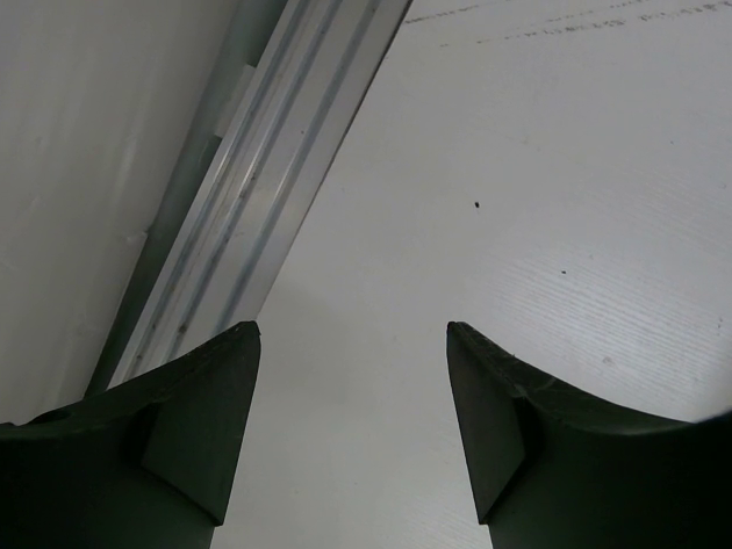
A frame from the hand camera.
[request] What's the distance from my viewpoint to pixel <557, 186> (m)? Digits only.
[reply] 0.337
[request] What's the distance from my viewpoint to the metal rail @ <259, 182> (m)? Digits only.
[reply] 0.380
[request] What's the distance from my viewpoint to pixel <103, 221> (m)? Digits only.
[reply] 0.360
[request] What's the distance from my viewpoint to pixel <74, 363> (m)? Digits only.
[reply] 0.403
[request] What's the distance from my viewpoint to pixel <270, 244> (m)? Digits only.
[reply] 0.369
